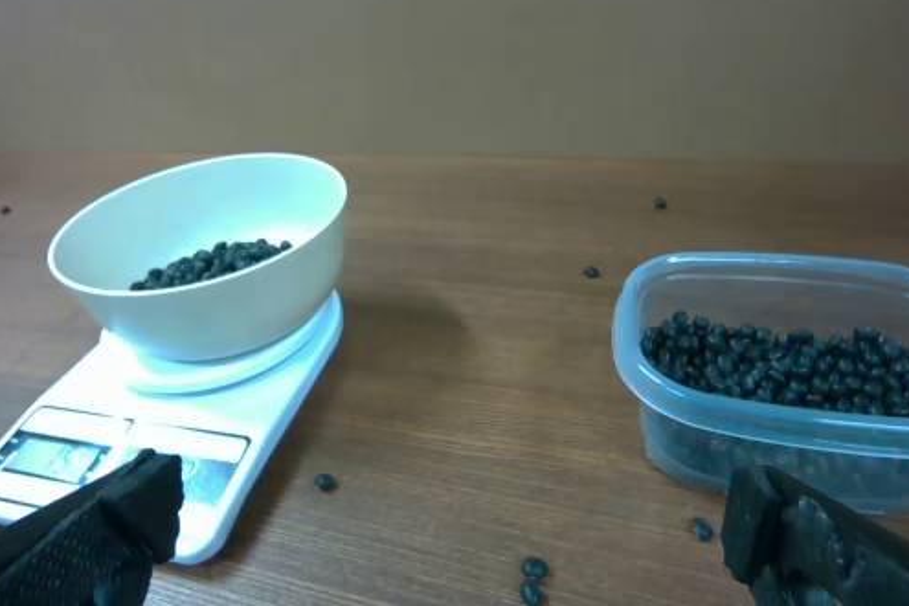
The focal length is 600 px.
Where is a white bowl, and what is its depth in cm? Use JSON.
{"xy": [250, 195], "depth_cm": 41.9}
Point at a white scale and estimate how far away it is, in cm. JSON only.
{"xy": [206, 412], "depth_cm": 32.3}
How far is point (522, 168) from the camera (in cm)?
60.3
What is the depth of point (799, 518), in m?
0.078
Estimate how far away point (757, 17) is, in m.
0.500
